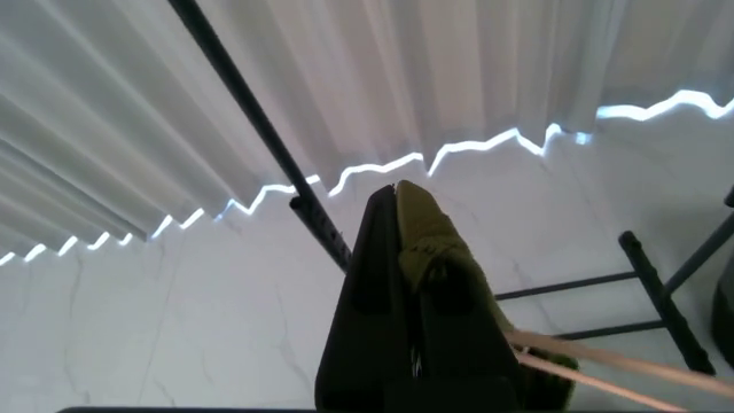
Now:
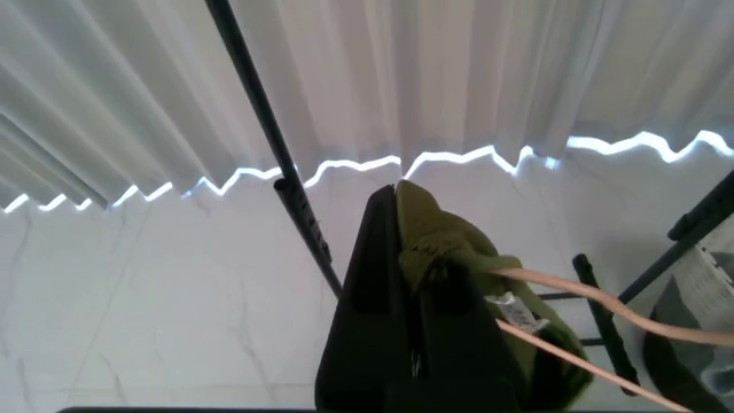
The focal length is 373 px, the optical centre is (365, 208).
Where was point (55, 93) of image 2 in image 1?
[85, 139]
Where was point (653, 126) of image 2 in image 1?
[692, 83]
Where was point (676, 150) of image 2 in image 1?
[722, 104]
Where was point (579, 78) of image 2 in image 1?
[601, 45]
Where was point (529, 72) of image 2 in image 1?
[545, 48]
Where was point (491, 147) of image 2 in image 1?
[514, 130]
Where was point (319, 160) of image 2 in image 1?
[341, 167]
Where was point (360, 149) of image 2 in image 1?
[381, 151]
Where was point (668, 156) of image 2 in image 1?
[713, 112]
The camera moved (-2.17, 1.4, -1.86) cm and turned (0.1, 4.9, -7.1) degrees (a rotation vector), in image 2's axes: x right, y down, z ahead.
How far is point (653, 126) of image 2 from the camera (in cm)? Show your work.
Same point in image 1: (692, 83)
Lens distortion: small
With the camera's turn undone = (692, 83) rotated by (-0.1, -4.9, 7.1) degrees = (651, 129)
Parallax in y = 129 - 126 = 3 px, too small to triangulate
Estimated depth: about 138.9 cm
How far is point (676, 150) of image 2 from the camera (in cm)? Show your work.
Same point in image 1: (722, 104)
Lens distortion: small
With the camera's turn undone = (722, 104) rotated by (-0.1, -4.9, 7.1) degrees = (674, 152)
Parallax in x = 674 - 676 = -2 px, too small to triangulate
Estimated depth: about 140.2 cm
